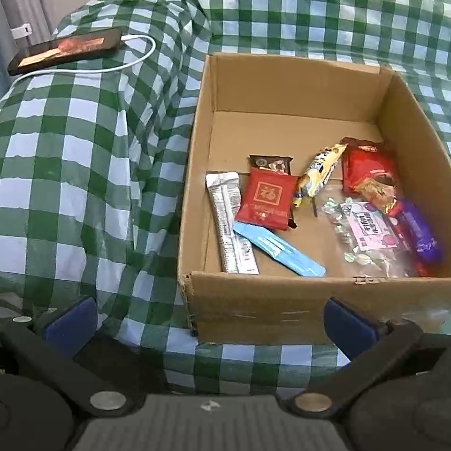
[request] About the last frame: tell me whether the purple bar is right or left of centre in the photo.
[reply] right
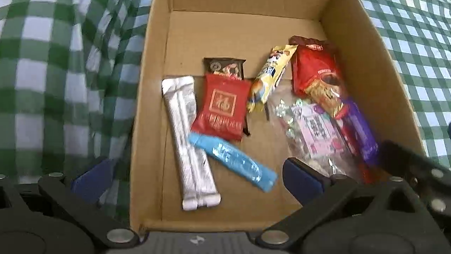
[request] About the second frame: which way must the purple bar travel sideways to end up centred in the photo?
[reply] left
